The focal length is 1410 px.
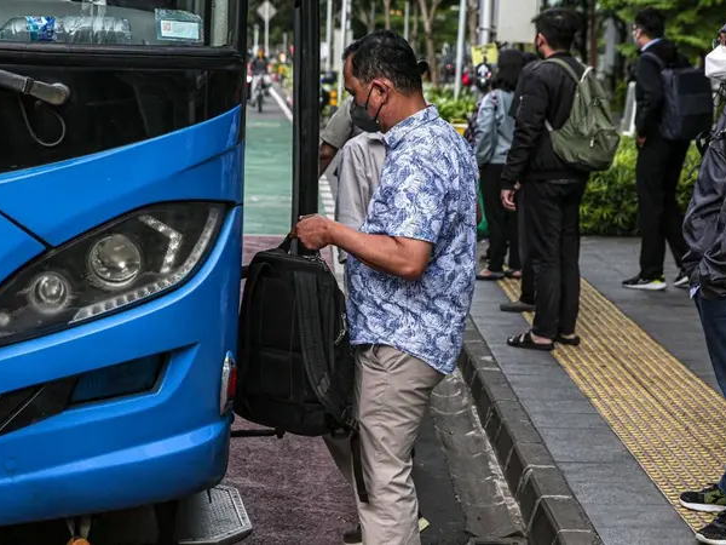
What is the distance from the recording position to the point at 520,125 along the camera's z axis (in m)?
7.99

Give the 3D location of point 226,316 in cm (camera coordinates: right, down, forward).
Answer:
(-37, 12, 388)

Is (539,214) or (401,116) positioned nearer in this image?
(401,116)

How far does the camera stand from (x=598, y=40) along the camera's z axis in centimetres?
4789

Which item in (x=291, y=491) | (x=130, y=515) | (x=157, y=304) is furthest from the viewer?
(x=291, y=491)

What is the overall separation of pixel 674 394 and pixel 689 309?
2664 millimetres

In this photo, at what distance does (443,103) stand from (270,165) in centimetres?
331

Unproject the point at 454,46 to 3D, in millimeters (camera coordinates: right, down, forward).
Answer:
(4344, -10731, 66857)

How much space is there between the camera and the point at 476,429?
280 inches

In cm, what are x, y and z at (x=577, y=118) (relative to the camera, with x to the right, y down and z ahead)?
(121, -87, 793)

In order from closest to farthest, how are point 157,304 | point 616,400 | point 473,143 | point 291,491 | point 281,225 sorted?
point 157,304 < point 291,491 < point 616,400 < point 473,143 < point 281,225

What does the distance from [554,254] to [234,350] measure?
436 cm

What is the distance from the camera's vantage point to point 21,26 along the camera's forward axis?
3.66 metres

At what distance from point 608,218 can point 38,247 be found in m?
10.7

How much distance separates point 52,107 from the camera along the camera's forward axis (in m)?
3.48

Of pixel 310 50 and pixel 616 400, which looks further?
pixel 616 400

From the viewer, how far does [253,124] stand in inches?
1355

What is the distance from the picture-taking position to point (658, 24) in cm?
1000

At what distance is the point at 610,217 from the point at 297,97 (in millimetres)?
9850

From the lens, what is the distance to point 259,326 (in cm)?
407

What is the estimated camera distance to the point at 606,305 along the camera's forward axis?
983 cm

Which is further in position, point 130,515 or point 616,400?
point 616,400

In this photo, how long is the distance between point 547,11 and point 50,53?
199 inches
